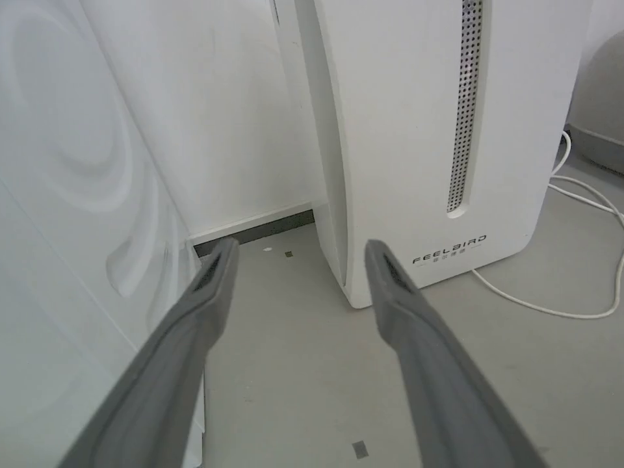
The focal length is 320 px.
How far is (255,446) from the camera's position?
18.41 inches

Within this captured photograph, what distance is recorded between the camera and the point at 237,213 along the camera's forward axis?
82.2 centimetres

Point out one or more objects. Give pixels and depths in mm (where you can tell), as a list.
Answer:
- white FEELBIRD appliance (434, 143): 430 mm
- white cable (621, 269)

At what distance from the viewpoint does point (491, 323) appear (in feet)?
1.846

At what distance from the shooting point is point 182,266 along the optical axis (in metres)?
0.644

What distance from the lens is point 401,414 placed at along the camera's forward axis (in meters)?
0.474

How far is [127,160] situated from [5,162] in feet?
0.960

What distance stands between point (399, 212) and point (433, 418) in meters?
0.438

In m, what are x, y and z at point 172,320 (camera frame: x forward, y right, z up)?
(0.076, -0.034, -0.021)

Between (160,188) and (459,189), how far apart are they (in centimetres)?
56.9

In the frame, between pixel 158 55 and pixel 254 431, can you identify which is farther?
pixel 158 55

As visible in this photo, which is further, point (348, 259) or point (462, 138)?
point (348, 259)

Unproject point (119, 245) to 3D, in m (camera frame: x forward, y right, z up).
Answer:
(0.387, -0.241, -0.014)

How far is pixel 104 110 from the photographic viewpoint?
47.2 centimetres

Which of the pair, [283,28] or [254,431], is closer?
[283,28]

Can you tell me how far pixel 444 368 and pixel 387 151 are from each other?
378 millimetres

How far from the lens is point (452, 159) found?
0.454 m

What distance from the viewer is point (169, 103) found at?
64.4 cm
